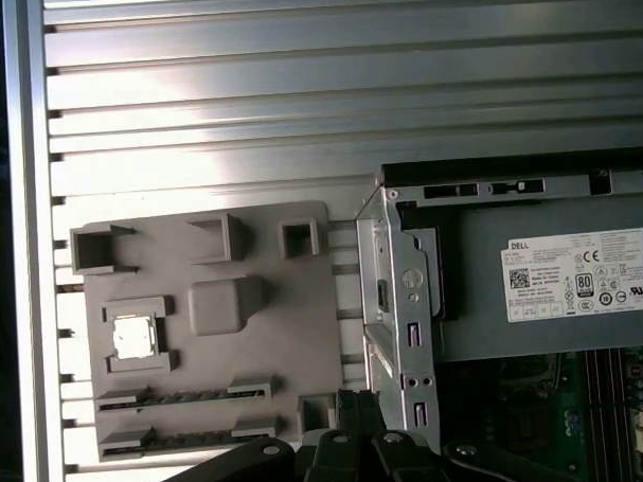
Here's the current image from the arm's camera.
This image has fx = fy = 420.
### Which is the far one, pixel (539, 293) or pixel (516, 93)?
Pixel (516, 93)

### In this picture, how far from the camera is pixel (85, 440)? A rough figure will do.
0.37 m

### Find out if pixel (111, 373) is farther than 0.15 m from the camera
Yes

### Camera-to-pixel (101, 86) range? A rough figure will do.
0.39 m

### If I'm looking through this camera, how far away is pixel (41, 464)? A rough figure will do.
0.37 m

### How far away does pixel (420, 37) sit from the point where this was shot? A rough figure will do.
0.39 m

